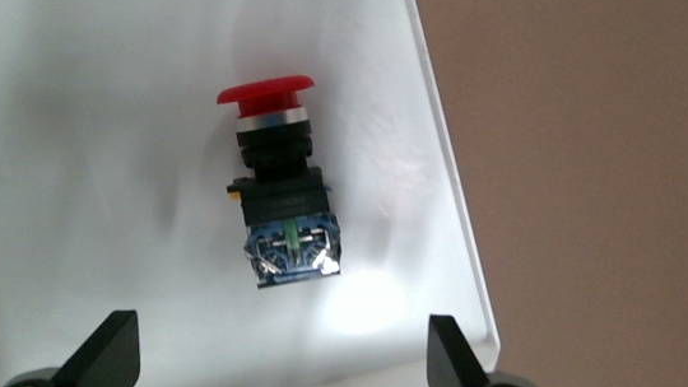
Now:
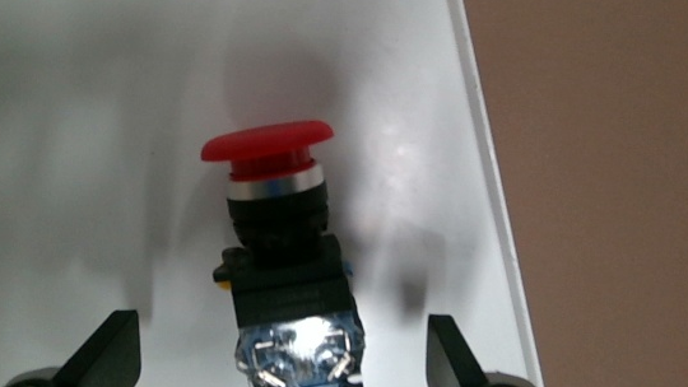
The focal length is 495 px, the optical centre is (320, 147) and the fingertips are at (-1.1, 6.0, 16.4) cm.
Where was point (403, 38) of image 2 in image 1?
[369, 17]
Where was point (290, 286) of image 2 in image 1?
[284, 194]
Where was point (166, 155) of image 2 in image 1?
[190, 110]
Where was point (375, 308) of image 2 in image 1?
[353, 237]
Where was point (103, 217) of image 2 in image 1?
[143, 154]
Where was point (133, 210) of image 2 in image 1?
[165, 150]
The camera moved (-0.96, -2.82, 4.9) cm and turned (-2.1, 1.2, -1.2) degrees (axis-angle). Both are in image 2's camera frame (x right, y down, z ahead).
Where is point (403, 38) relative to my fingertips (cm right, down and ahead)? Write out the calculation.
Match in image 1: (369, 17)
Lens distortion: small
Corrected for the turn = (369, 17) rotated by (2.1, -1.2, 1.2) degrees = (362, -1)
Disparity in x = 362 - 403 = -41 px
Pixels from centre = 362 - 320 = 42 px
Depth = (focal length · move right - pixels from centre · move ahead) / disparity = (495 · (-0.96) - 42 · 4.9) / (-41) = (-475.2 - 205.8) / (-41) = -681 / (-41) = 16.6 cm
Right of the camera = (x - centre x) · depth / focal length = (403 - 320) · 16.6 / 495 = 2.8 cm
Down from the camera = (y - centre y) · depth / focal length = (38 - 147) · 16.6 / 495 = -3.7 cm
From the fingertips = (right, down, depth) - fingertips = (2.8, -3.7, 16.6) - (-1.1, 6.0, 16.4) = (3.9, -9.7, 0.2) cm
Would the fingertips close on that exact spot? no
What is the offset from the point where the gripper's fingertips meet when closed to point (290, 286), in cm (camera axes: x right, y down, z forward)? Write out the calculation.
Match in image 1: (284, 194)
Lens distortion: small
Corrected for the turn = (284, 194) rotated by (2.1, -1.2, 1.2) degrees = (273, 175)
Disparity in y = 175 - 286 = -111 px
Pixels from centre = 175 - 147 = 28 px
Depth = (focal length · move down - pixels from centre · move ahead) / disparity = (495 · (-2.82) - 28 · 4.9) / (-111) = (-1395.9 - 137.2) / (-111) = -1533.1 / (-111) = 13.8 cm
Right of the camera = (x - centre x) · depth / focal length = (290 - 320) · 13.8 / 495 = -0.8 cm
Down from the camera = (y - centre y) · depth / focal length = (286 - 147) · 13.8 / 495 = 3.9 cm
From the fingertips = (right, down, depth) - fingertips = (-0.8, 3.9, 13.8) - (-1.1, 6.0, 16.4) = (0.3, -2.1, -2.6) cm
Would the fingertips close on that exact spot? no
